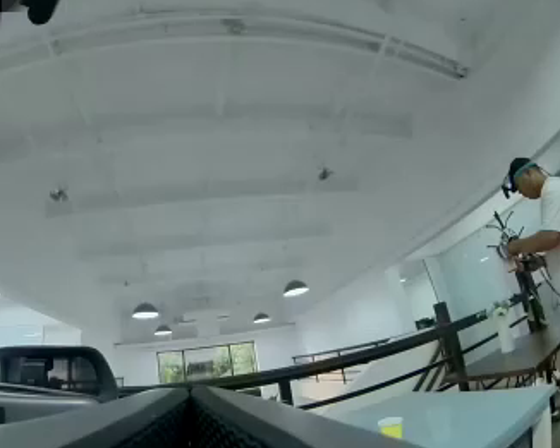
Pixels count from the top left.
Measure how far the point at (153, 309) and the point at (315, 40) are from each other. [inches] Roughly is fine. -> ~185 inches
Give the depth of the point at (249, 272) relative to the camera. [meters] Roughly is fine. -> ~6.73 meters
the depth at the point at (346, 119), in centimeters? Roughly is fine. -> ~350 centimeters
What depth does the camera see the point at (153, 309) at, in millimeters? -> ~4260 millimeters
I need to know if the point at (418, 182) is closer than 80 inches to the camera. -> No
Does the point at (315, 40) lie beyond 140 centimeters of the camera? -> Yes
